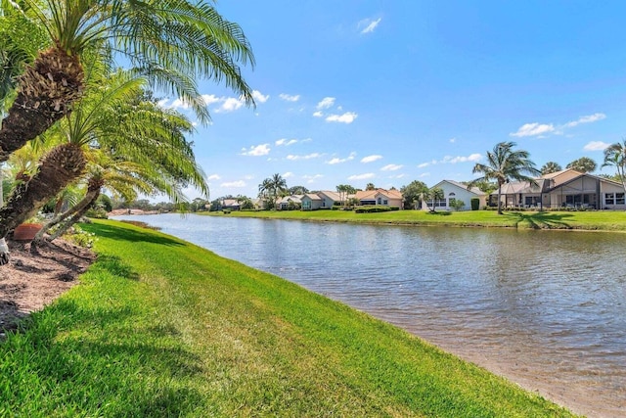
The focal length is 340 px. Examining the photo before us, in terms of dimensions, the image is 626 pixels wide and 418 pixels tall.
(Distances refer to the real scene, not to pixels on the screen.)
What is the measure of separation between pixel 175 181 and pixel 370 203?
2690 inches

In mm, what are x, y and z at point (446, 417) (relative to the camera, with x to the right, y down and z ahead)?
(1656, 2584, 4258)

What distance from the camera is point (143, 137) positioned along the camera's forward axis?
8898 mm

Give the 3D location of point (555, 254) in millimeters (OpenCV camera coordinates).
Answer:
(14644, 2722, 20766)

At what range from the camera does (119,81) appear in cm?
828

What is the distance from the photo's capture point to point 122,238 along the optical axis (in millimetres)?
17547

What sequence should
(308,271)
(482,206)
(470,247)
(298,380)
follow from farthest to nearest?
(482,206) > (470,247) > (308,271) > (298,380)

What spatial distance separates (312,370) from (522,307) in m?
9.17

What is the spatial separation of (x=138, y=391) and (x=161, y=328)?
1993 millimetres

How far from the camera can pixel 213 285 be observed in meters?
9.58

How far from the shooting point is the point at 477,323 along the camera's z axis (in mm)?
9789

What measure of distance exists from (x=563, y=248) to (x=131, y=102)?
85.8 ft

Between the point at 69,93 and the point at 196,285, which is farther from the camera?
the point at 196,285

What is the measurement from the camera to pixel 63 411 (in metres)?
2.89

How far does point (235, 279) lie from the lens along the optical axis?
11.2 meters

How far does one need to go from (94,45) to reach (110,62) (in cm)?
171

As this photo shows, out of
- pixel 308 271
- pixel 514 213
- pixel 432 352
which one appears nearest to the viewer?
pixel 432 352

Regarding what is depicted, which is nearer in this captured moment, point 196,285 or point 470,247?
point 196,285

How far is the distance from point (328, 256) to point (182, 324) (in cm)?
1627

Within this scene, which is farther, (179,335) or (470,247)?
(470,247)

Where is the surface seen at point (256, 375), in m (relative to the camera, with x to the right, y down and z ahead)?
(-0.72, 2.13, 4.41)

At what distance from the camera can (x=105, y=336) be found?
454 cm

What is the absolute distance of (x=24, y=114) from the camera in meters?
4.45
